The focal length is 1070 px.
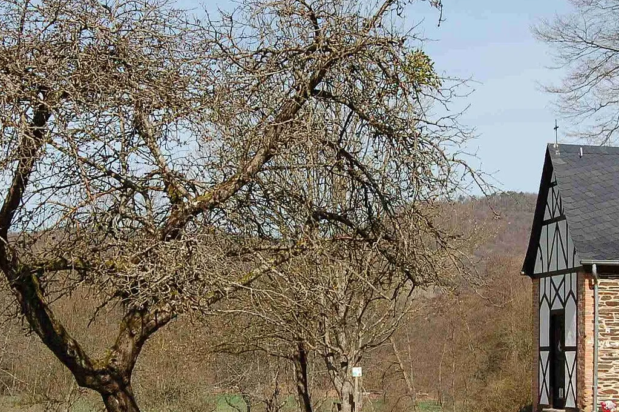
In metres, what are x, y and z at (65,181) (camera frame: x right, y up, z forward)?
(-2.35, 0.24, 10.22)

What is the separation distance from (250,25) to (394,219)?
2524 mm

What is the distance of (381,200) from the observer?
37.3 feet

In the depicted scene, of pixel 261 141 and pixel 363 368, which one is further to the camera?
pixel 363 368

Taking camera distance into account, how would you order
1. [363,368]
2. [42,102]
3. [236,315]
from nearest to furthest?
[42,102] → [236,315] → [363,368]

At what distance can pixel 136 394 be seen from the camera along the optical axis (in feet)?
118

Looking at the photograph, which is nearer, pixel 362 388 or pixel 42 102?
pixel 42 102

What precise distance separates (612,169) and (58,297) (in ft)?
68.7

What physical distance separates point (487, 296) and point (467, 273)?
120 ft

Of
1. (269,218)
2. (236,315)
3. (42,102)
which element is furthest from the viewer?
(236,315)

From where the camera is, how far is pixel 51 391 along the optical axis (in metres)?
35.2

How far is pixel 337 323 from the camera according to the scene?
2561 cm

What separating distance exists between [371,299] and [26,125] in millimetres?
16528

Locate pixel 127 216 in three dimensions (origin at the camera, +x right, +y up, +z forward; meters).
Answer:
(-1.71, -0.10, 9.98)

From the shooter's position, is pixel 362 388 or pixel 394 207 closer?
pixel 394 207

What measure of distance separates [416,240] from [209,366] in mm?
23432

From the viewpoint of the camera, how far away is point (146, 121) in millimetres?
9804

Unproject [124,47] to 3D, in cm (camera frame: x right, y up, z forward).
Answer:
(-175, 149, 1006)

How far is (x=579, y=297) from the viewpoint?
2696 centimetres

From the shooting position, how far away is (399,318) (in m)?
27.4

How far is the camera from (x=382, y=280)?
1274 cm

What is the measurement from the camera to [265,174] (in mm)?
11097

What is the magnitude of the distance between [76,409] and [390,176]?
3315cm
